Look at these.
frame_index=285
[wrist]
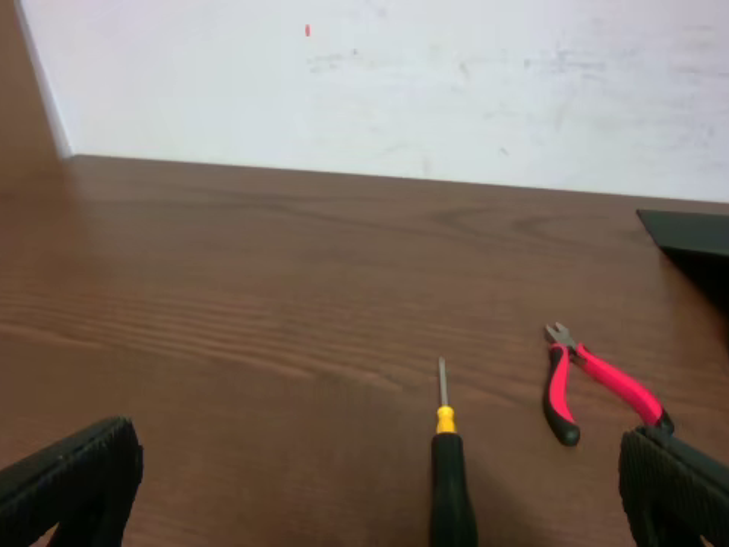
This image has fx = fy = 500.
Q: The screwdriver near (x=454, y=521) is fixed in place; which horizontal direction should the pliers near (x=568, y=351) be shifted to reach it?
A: left
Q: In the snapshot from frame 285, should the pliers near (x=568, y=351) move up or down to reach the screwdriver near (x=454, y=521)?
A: down
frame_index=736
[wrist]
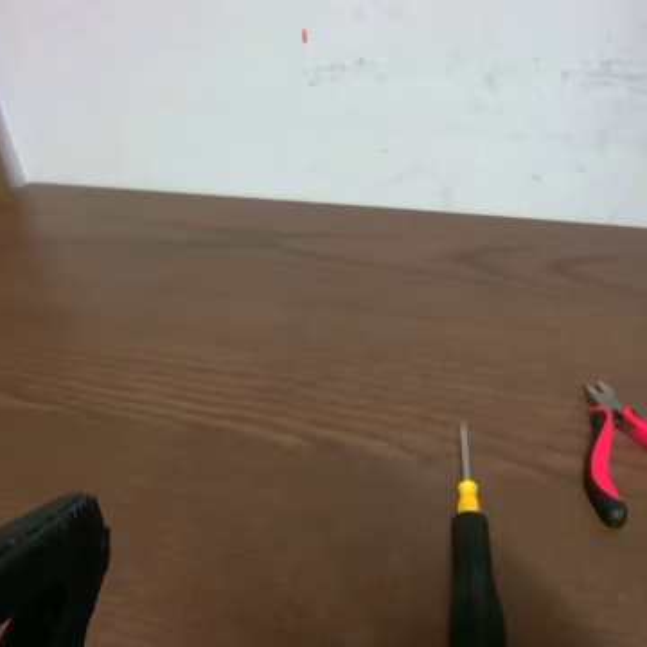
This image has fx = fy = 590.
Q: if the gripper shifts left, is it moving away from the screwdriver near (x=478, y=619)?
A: yes
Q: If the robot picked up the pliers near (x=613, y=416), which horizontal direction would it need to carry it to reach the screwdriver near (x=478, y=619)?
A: left
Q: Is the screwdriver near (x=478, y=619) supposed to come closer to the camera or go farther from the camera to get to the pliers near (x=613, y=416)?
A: farther
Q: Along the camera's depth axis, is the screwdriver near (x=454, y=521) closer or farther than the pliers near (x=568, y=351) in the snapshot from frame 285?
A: closer
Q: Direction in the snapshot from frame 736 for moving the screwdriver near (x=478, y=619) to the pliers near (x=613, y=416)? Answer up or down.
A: up
